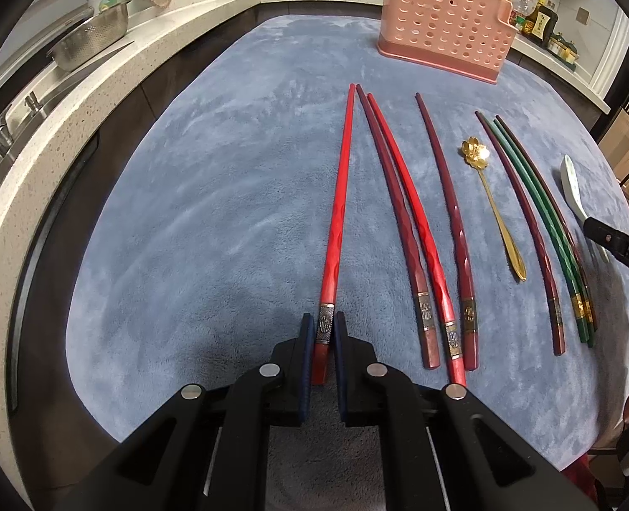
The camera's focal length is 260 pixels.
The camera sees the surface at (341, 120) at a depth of 18 cm.
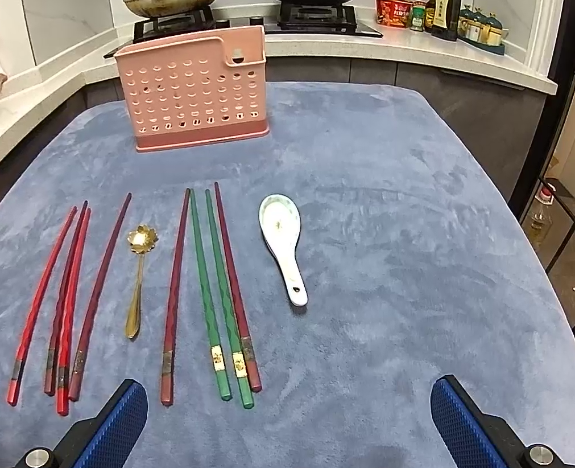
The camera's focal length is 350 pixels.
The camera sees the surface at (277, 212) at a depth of 32 cm.
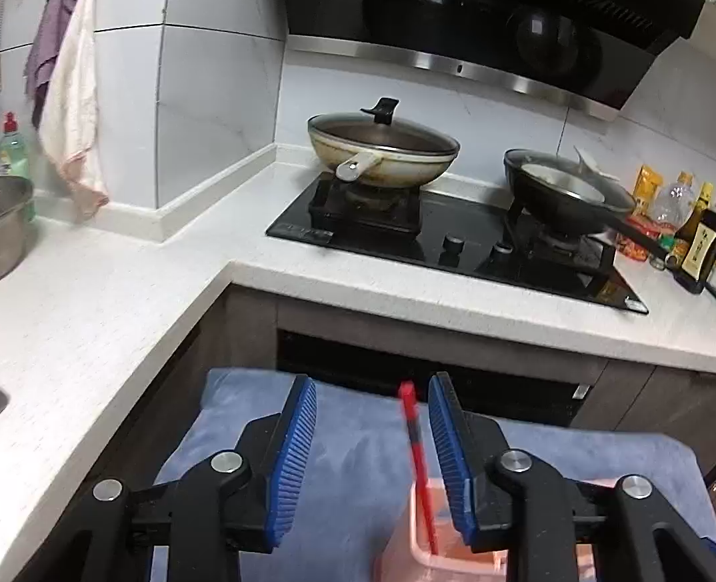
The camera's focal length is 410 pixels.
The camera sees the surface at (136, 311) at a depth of 47 cm.
